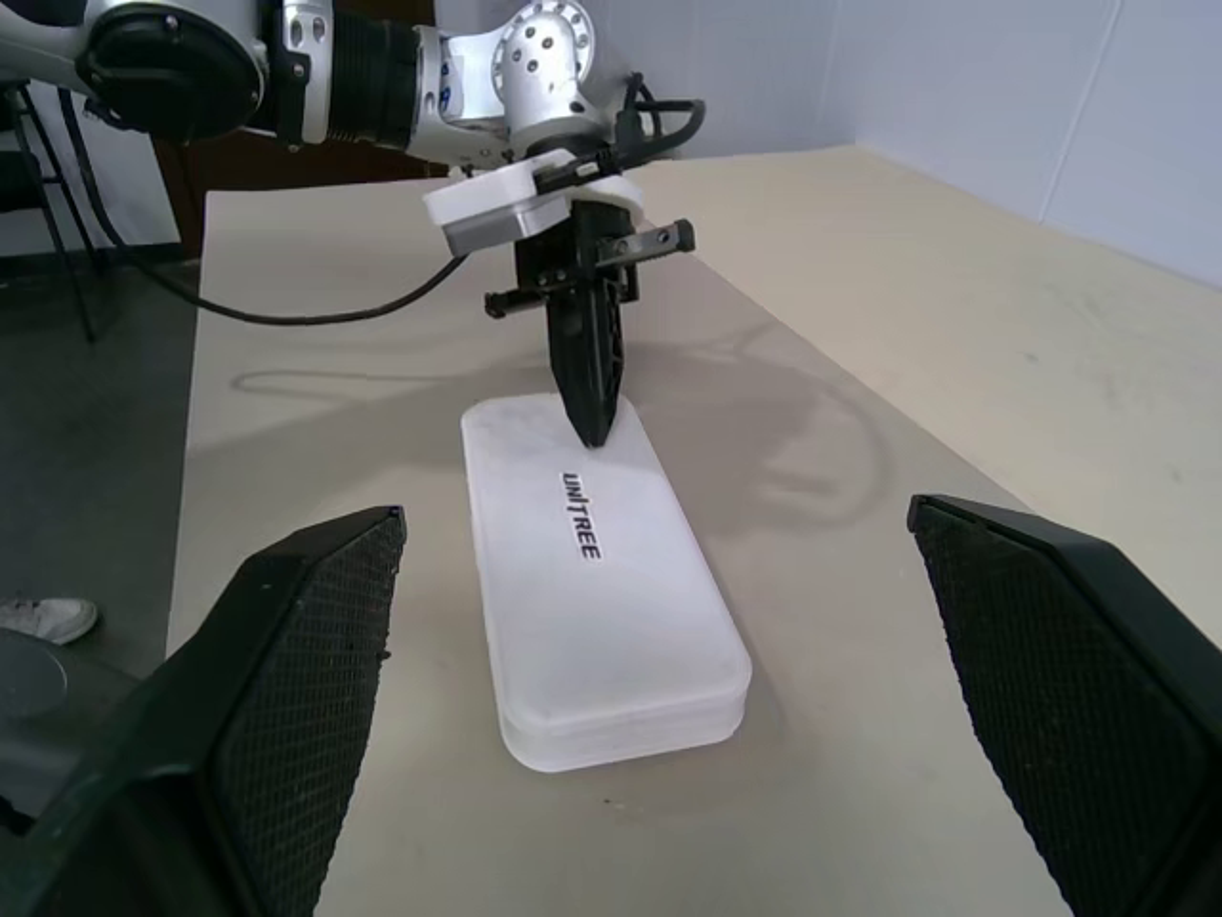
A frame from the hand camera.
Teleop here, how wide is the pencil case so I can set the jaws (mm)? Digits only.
81

